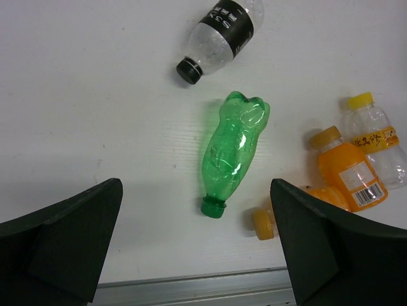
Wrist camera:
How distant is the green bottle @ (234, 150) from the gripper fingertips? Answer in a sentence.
It measures 14.5 centimetres.
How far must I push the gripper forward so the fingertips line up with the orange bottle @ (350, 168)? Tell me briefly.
Approximately 10.8 centimetres.
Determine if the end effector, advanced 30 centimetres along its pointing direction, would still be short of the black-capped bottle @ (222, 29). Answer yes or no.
no
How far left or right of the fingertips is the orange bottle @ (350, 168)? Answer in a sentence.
It's 19.4 centimetres to the right.
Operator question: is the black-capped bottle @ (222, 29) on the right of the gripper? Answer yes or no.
yes
